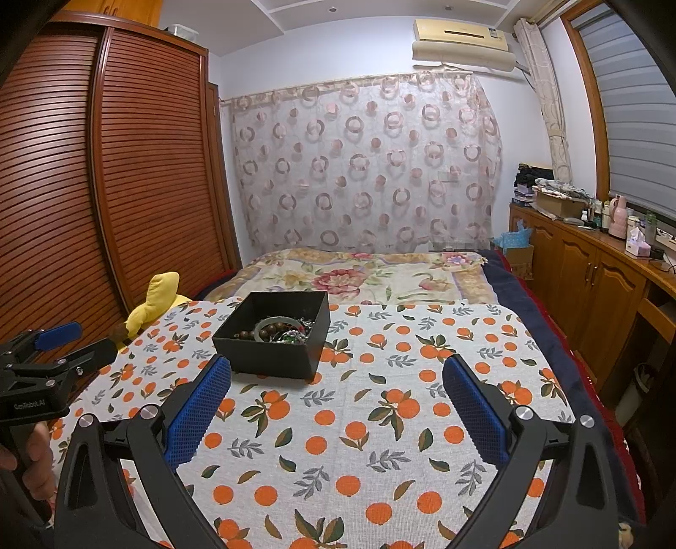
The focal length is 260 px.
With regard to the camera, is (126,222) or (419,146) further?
(419,146)

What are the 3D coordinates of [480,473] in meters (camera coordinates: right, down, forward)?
(0.127, 0.166, 0.158)

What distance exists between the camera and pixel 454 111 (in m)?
1.586

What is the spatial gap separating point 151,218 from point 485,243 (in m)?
2.313

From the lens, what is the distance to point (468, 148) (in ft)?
5.501

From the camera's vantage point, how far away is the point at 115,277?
0.686 m

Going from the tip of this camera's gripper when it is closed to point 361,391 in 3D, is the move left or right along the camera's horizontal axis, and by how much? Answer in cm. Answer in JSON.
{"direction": "right", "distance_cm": 2.7}

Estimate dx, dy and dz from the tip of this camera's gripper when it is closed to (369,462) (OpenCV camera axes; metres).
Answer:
(0.029, 0.123, 0.065)

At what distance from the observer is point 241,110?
1876mm

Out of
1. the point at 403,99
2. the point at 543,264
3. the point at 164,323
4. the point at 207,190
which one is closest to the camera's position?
the point at 164,323

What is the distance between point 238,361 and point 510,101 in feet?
8.351

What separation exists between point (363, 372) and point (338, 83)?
224.0 cm

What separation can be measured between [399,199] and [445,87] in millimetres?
1089

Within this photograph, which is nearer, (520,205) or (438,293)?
(438,293)

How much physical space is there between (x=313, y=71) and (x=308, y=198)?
46.68 inches

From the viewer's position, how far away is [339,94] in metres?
1.721

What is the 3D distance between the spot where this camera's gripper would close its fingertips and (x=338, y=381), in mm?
182

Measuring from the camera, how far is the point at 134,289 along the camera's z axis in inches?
30.53

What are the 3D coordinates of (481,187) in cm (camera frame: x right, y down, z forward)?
(117.8, -79.4, 178.3)

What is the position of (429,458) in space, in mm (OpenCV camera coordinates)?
(84, 157, 186)

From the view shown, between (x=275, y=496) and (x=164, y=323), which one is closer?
(x=275, y=496)

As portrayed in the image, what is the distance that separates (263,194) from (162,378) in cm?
215.4

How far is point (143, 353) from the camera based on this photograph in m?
0.357

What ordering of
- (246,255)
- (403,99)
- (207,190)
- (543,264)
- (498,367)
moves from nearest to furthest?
(498,367) < (207,190) < (543,264) < (403,99) < (246,255)

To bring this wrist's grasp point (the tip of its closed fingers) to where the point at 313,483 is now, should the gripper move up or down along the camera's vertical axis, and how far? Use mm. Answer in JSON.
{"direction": "down", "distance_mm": 136}

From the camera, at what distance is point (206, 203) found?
48.02 inches

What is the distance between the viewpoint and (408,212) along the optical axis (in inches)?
80.26
